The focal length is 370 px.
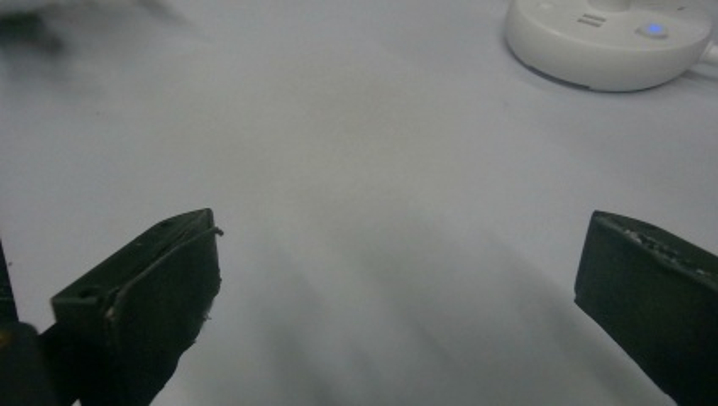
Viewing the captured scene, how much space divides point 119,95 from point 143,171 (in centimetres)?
8.1

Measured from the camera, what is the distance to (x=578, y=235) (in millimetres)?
164

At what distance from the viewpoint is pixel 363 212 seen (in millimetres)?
175

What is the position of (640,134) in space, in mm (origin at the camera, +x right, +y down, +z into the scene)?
(159, -39, 204)

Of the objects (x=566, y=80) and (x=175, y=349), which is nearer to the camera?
(x=175, y=349)

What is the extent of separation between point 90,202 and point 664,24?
33.6 centimetres

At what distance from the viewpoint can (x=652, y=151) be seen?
0.643ft

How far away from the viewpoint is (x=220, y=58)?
0.27 meters

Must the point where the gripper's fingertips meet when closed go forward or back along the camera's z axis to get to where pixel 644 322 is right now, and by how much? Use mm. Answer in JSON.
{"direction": "back", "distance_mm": 41}

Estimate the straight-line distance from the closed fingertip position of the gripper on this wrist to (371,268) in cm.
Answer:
4.8

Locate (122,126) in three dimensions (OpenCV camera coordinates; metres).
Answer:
(-0.142, -0.047, 0.220)

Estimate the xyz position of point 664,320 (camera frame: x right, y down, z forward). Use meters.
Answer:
(0.057, 0.022, 0.067)

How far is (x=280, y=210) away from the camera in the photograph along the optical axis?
17.7cm

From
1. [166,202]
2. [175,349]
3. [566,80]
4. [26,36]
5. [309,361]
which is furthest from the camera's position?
[26,36]

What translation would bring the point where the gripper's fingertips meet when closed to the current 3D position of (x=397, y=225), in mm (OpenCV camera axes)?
(9, 2, 58)

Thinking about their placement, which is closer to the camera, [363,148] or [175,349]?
[175,349]

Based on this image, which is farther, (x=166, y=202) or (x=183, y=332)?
(x=166, y=202)

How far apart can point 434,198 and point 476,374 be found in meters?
0.08

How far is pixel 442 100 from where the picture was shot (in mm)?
228

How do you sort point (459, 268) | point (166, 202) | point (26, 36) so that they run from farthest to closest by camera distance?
point (26, 36), point (166, 202), point (459, 268)

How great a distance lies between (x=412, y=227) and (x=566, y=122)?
0.12m

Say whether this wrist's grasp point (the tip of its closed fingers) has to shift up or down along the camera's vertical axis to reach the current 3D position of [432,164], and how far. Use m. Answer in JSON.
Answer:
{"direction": "up", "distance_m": 0.029}

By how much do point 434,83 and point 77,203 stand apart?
21.4cm

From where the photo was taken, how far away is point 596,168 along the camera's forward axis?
0.19m

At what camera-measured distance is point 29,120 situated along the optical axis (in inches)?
8.87

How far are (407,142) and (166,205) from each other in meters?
0.13

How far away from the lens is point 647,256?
0.07 metres
